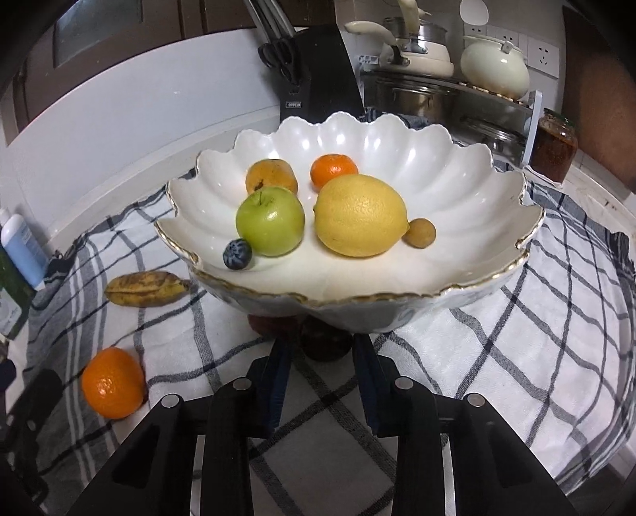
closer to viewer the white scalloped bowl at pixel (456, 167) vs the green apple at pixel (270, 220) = the green apple
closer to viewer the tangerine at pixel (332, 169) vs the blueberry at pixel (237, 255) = the blueberry
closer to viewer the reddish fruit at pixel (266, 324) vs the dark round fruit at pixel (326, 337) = the dark round fruit
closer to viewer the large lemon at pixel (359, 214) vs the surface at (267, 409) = the surface at (267, 409)
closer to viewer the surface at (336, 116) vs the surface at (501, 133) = the surface at (336, 116)
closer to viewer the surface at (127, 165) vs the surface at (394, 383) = the surface at (394, 383)
